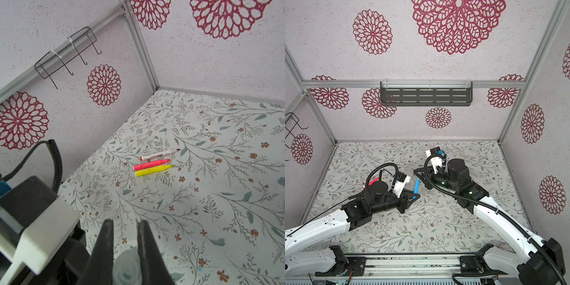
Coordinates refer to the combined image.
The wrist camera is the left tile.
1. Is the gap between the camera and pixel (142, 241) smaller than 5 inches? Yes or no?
Yes.
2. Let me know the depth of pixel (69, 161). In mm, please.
718 millimetres.
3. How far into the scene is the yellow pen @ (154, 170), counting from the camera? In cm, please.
49.4 centimetres.
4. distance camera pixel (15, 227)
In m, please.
0.084 metres.
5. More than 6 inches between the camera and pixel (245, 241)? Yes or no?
Yes.
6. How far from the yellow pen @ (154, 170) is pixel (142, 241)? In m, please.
0.427 metres.
